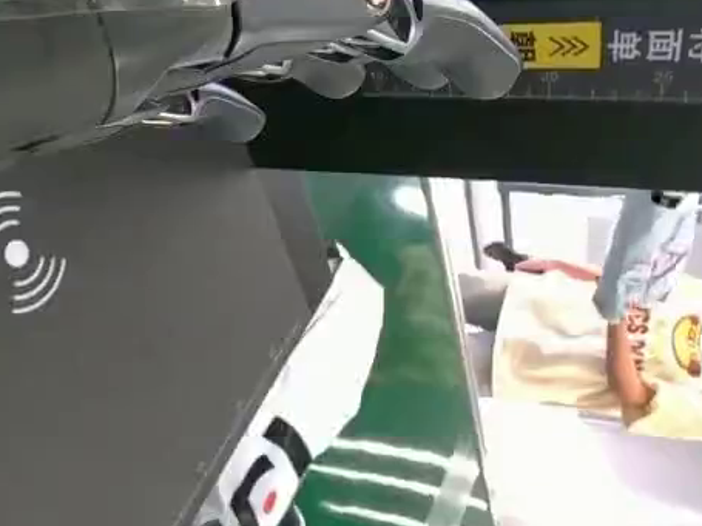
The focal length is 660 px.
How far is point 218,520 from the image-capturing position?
1.421 ft

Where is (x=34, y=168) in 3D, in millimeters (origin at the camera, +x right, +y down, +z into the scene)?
(-134, -40, 280)

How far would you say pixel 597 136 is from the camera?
30.2 centimetres

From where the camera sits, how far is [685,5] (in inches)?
9.92

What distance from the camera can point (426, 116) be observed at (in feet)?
1.114

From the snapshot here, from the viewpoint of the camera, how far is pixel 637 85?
11.00 inches

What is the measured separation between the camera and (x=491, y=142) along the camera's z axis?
331 mm

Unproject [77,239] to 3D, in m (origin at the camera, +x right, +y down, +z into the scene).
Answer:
(-0.126, -0.011, 0.305)

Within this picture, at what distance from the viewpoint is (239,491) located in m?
0.450

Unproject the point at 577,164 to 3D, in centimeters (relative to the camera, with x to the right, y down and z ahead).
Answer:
(10.8, -4.7, 31.6)

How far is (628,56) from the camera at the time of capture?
27.4 centimetres

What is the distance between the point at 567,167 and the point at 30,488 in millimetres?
291

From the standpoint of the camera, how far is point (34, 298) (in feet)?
0.939
